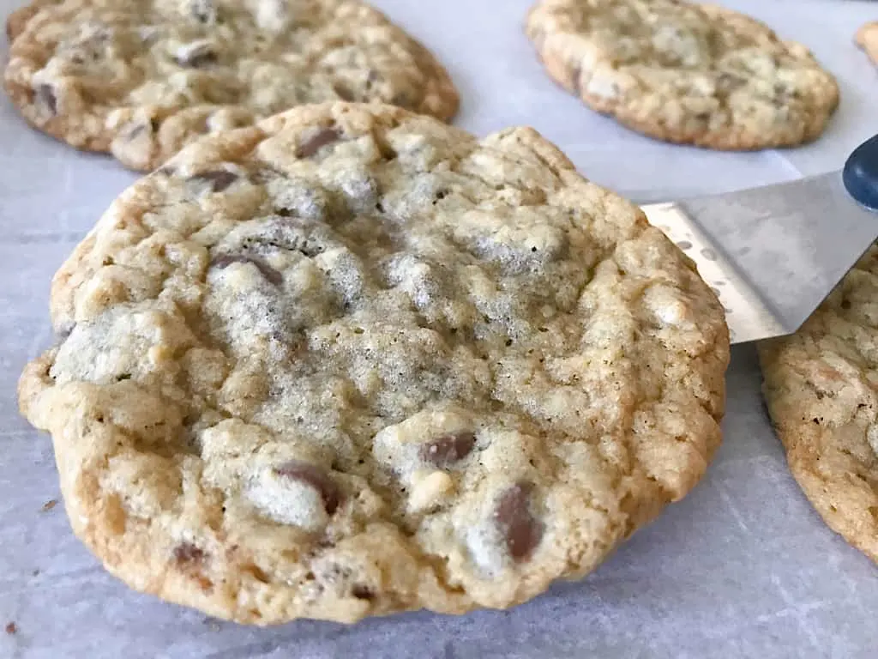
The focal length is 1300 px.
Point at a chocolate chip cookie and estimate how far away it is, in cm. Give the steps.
Position in the image: (372, 372)
Endpoints: (20, 389), (725, 352)
Span in pixels = √((725 - 20)² + (389 - 352)²) = 706 px
Actual span ≈ 9.4 cm
Distance from the camera = focal length · actual span / span in pixels = 1300 · 9.4 / 706 = 17.3 cm
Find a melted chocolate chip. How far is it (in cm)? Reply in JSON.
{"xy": [518, 521], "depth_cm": 15.6}
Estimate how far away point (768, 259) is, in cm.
20.8
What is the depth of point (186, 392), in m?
0.167
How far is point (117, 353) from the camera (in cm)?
16.9
